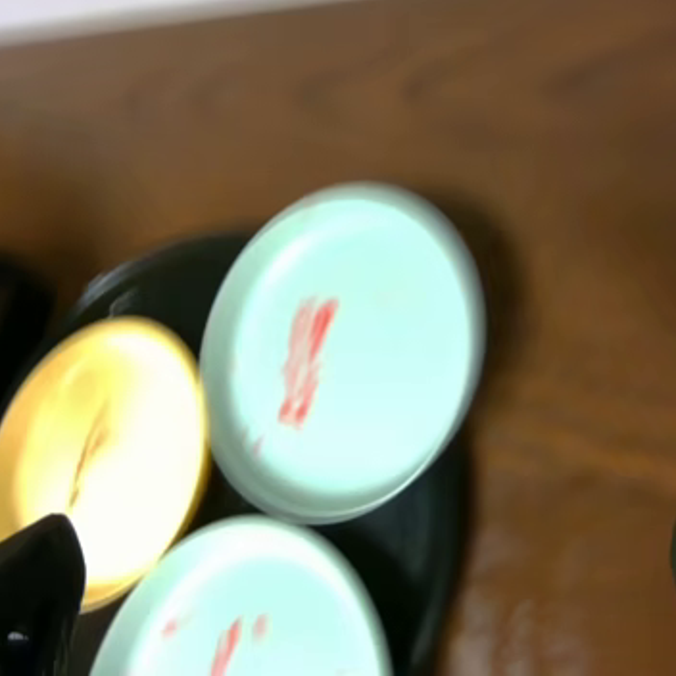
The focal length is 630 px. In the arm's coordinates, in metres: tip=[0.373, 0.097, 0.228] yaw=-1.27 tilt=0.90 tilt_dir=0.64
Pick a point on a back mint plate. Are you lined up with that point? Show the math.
Back mint plate: pixel (346, 352)
Where the gripper would land if lowered vertically: (552, 585)
Gap right in the picture ≈ -0.100 m
Gap up in the picture ≈ 0.124 m
Picture right, in the arm's axes = (cos(yaw), sin(yaw)) = (cos(-1.27), sin(-1.27)) = (0.296, -0.955)
Picture up, in the arm's axes = (-sin(yaw), cos(yaw)) = (0.955, 0.296)
Move = gap right * picture right + gap up * picture up = -0.100 * (0.296, -0.955) + 0.124 * (0.955, 0.296) = (0.089, 0.132) m
Target = tip + move = (0.373, 0.097) + (0.089, 0.132) = (0.462, 0.229) m
Length of the move = sqrt(0.089^2 + 0.132^2) = 0.159 m
Lined up (within 0.02 m)? 0.159 >= 0.02, so no
